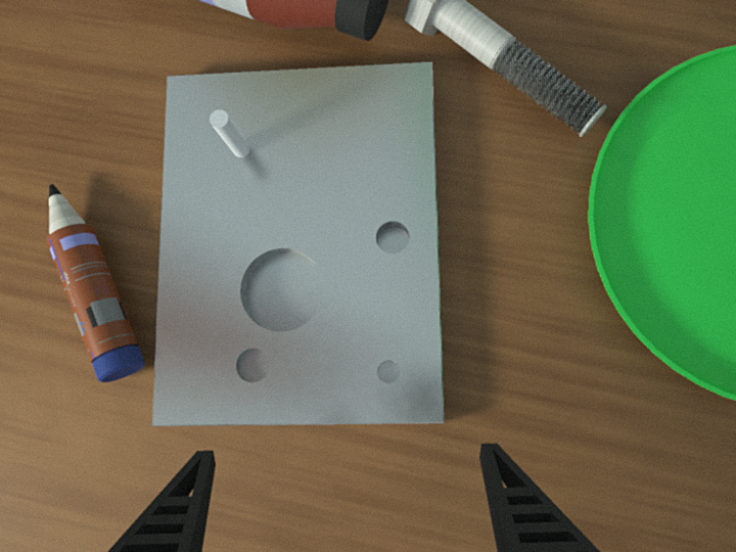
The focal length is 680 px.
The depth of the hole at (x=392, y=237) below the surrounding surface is 0.4 in.
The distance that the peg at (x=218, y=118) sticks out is 1.3 in.
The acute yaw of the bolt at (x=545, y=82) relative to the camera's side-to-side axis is 42 deg.
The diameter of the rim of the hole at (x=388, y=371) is 0.3 in.
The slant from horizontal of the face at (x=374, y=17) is 90 deg.
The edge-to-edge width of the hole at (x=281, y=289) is 1.3 in.
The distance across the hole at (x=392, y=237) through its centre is 0.5 in.
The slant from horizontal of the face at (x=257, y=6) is 76 deg.
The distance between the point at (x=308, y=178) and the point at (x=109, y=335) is 4.0 in.
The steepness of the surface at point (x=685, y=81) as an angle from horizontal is 27 deg.
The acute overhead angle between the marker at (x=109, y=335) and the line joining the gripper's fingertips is 67 deg.
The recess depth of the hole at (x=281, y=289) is 0.3 in.
